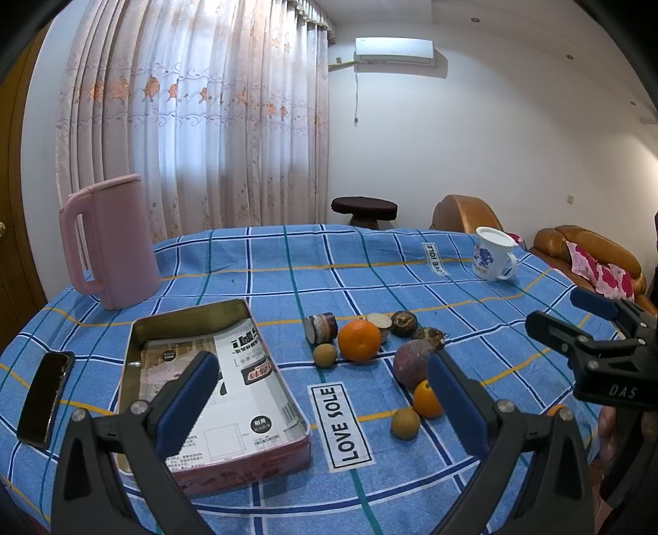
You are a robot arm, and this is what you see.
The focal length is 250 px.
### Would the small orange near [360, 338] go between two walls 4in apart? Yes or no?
Yes

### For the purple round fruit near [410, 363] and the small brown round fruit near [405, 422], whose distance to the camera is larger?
The purple round fruit

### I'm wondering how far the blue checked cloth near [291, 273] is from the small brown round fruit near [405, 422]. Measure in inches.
About 13.0in

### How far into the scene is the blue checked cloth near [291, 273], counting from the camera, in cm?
About 45.3cm

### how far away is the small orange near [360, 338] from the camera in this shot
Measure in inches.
About 10.1in

